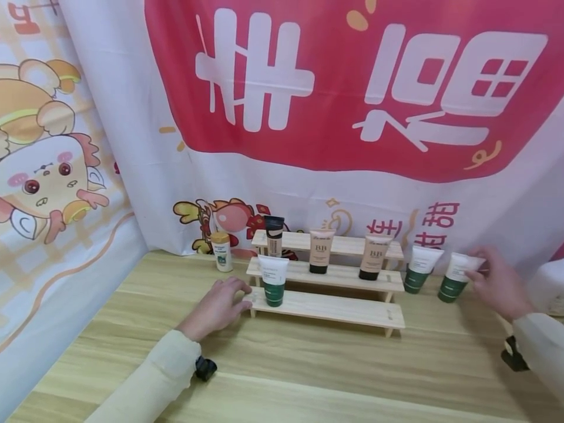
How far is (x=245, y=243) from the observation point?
69.0 cm

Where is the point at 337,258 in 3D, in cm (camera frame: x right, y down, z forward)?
(12.7, 12.2, 66.4)

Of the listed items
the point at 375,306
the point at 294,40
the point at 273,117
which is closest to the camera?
the point at 294,40

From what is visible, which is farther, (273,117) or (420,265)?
(420,265)

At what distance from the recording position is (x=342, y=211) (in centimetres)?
60.3

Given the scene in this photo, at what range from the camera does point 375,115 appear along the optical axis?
482 millimetres

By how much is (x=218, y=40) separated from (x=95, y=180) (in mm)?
379

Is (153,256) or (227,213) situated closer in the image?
(227,213)

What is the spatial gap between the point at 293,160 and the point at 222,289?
0.963 feet

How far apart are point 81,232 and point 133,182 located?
15.7cm

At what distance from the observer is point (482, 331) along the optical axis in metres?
0.549

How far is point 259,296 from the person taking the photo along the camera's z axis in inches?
22.00

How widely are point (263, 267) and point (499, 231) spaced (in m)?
0.476

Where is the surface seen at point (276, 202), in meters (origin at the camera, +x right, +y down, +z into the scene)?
(-0.013, -0.023, 0.615)

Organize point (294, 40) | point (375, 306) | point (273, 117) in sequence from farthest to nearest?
point (375, 306) → point (273, 117) → point (294, 40)

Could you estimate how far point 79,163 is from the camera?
51.0 centimetres

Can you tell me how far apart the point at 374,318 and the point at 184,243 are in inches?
18.86

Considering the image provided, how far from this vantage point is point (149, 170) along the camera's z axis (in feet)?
1.999

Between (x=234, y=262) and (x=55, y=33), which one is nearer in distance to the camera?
(x=55, y=33)

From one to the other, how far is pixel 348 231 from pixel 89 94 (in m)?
0.590

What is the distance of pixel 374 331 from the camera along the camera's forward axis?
0.546m

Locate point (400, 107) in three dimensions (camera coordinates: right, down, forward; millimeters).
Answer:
(192, -188, 469)

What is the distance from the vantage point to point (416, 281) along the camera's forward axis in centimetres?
61.1
